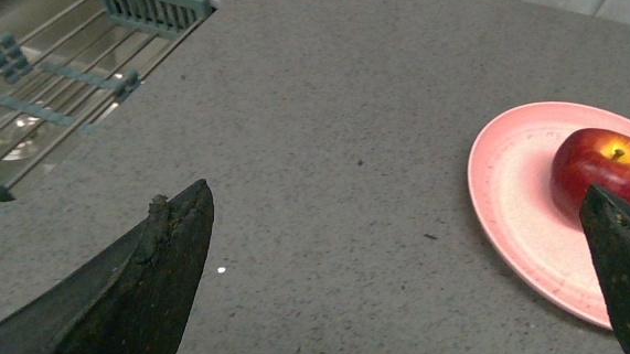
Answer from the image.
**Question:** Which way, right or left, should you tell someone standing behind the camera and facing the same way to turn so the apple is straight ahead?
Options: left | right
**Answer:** right

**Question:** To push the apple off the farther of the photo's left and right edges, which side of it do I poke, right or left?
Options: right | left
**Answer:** right

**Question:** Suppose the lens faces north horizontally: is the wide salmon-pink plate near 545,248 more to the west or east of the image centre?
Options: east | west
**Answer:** east

